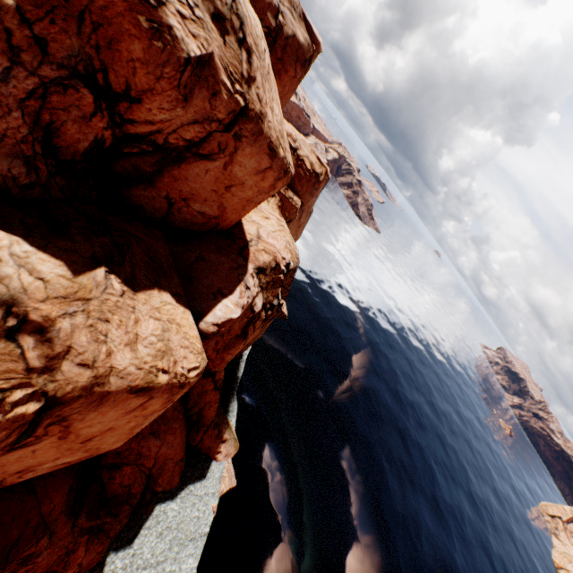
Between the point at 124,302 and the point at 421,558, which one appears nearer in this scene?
the point at 124,302

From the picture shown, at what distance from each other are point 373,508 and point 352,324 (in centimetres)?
3524

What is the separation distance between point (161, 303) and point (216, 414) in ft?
56.1

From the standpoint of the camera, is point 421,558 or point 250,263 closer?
point 250,263

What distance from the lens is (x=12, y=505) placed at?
15.1m

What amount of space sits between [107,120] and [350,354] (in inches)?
2190

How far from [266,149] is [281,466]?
33.2m

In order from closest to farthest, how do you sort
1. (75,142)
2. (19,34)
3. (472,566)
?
(19,34) < (75,142) < (472,566)

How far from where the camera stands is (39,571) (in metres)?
14.9

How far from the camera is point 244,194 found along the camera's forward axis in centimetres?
2072

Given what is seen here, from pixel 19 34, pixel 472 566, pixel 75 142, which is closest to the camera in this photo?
pixel 19 34

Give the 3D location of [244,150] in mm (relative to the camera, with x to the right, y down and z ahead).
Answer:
(-2563, -8352, 17641)

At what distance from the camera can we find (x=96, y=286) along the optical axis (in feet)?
37.6

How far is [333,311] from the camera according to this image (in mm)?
64125

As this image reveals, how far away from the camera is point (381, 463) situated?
47.2m

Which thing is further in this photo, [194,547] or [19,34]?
[194,547]

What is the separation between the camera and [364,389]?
55.9 metres

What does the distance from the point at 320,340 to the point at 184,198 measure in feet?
134

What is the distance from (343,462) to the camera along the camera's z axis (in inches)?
1609

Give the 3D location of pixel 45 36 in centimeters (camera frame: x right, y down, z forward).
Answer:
(-776, -805, 921)

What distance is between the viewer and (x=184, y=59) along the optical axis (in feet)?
37.1

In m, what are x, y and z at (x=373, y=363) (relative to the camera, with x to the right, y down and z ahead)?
(19.77, 17.33, 64.88)

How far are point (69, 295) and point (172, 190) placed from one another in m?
9.84
